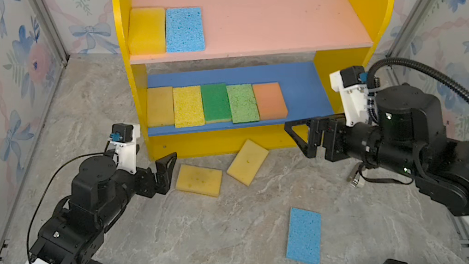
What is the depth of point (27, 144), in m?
1.054
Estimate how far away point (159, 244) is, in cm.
83.5
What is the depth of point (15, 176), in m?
0.978
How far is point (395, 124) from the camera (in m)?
0.437
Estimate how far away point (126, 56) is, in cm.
64.8
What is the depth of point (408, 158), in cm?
45.5
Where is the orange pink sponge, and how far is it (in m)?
(269, 99), 0.906 m
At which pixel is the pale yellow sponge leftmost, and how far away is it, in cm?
(207, 181), 91.7 cm
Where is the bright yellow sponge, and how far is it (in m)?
(187, 100), 0.912 m
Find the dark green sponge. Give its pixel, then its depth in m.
(216, 110), 0.892 m
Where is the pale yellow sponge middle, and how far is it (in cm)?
(159, 100), 90.7 cm
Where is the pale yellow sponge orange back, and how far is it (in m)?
(251, 157), 0.960 m
